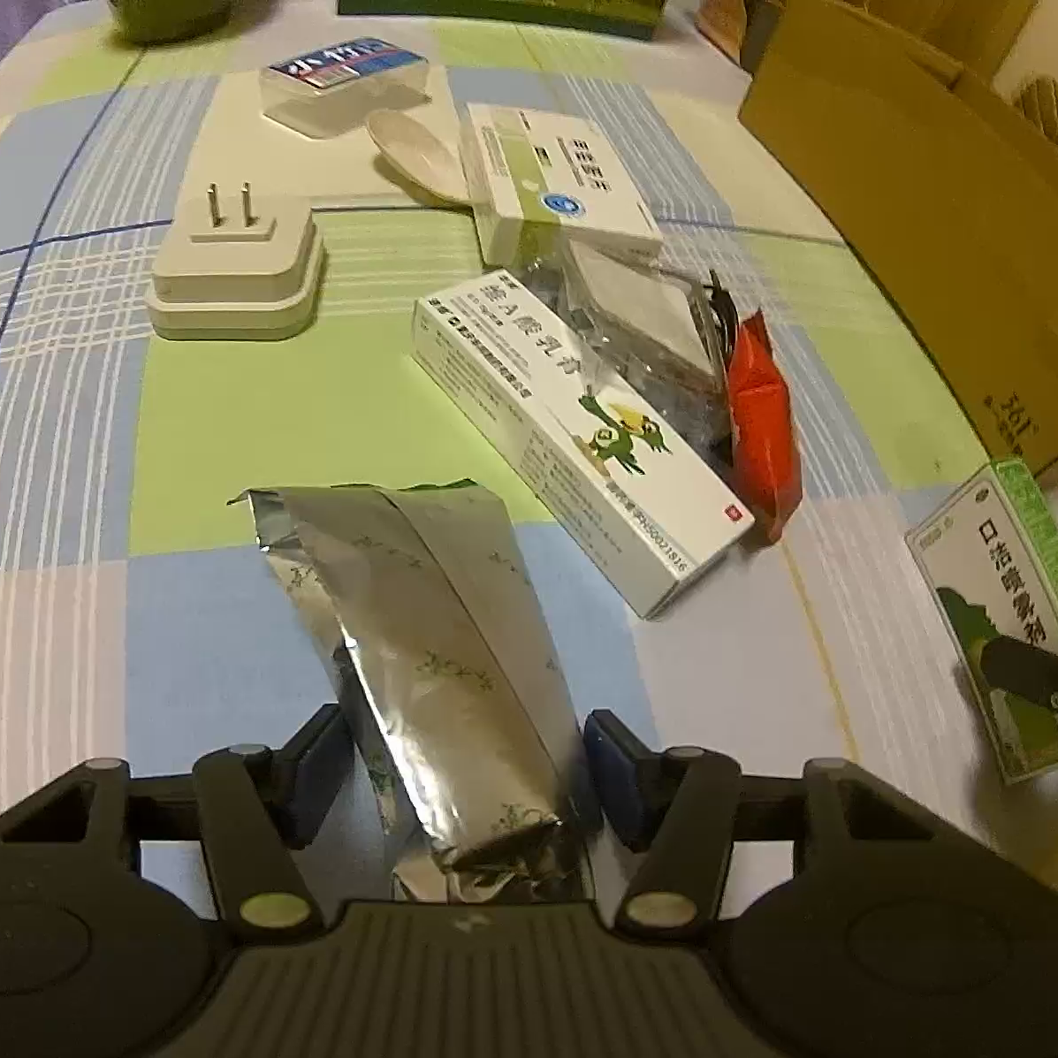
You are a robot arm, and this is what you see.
> How must the cardboard box at pixel [646, 508] translate in the camera frame (left/right, up/down, forward/back) to arrive where the plastic spoon at pixel [400, 137] is?
A) 84 mm right, 190 mm up and 87 mm forward
B) 84 mm left, 190 mm up and 87 mm forward
C) 84 mm left, 190 mm down and 87 mm forward
D) 84 mm right, 190 mm down and 87 mm forward
B
> Quick check: is the cardboard box at pixel [646, 508] more than 60 mm wide?
A) No
B) Yes
A
